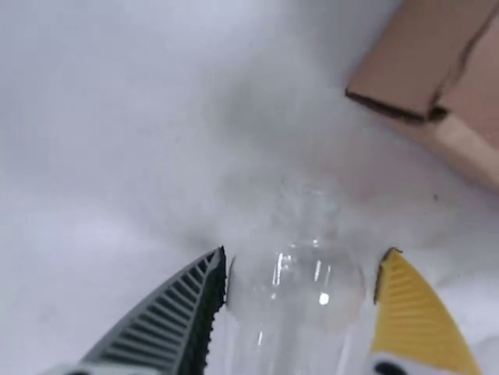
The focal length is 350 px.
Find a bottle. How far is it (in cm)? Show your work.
Pixel: (297, 289)
Edge pixels: (229, 278), (362, 278)
Size in pixels = 362 - 229 = 133 px
Actual size ≈ 5.0 cm
Depth = focal length × actual size / size in pixels = 350 × 5.0 / 133 = 13.2 cm
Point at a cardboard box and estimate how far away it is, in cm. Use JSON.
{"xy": [429, 76], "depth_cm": 6.4}
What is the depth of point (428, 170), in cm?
12.5
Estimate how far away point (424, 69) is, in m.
0.067
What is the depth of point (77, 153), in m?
0.119
